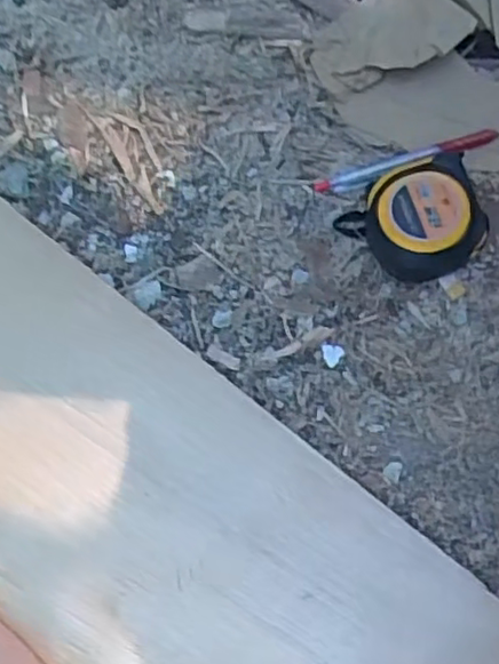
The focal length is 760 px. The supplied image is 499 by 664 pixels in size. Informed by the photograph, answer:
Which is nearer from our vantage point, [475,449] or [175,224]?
[475,449]

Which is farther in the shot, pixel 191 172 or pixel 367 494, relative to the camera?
pixel 191 172

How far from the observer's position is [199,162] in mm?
562

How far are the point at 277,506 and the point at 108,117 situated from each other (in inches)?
12.48

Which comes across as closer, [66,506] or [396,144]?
[66,506]

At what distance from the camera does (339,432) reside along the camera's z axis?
496mm

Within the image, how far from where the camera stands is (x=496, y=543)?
0.473m

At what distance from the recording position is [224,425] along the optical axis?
0.484m

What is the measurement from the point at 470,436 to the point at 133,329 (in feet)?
0.769

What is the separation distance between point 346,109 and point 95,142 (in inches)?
7.41

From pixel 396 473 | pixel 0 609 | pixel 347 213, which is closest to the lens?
pixel 0 609

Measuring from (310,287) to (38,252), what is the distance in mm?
188

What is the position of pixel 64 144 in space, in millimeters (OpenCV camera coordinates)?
(-137, -139, 570)

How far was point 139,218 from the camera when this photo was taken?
550 millimetres

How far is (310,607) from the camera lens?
0.446m

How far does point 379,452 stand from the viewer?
0.493 meters

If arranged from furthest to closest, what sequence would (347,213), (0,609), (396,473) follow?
(347,213), (396,473), (0,609)

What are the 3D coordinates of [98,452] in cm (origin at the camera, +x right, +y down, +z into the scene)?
(-9.4, 7.5, 47.5)

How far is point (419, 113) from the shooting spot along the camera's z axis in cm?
56.0

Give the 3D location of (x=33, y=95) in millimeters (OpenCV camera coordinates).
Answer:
(-165, -181, 590)

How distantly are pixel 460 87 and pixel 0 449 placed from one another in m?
0.416

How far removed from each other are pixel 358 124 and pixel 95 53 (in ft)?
0.704

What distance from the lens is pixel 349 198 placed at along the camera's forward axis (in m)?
0.550
